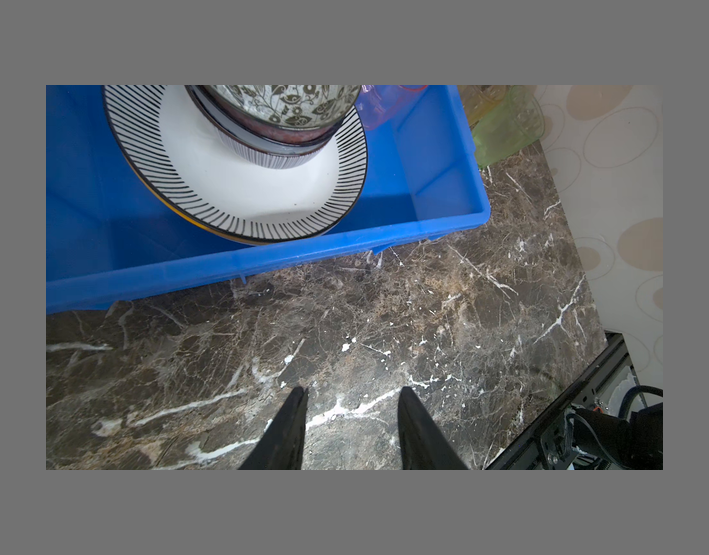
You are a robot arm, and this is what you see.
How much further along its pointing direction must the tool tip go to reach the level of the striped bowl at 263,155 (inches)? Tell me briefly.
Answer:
Looks like 5 inches.
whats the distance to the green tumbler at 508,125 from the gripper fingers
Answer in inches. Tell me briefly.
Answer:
Close to 16 inches.
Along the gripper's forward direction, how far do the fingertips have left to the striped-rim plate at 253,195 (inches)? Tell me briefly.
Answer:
6 inches.
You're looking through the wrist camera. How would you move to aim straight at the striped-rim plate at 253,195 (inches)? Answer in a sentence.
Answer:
You'd go 4 inches to the left and 2 inches up.
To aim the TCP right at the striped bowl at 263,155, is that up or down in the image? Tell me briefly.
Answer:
Up from the camera's view.
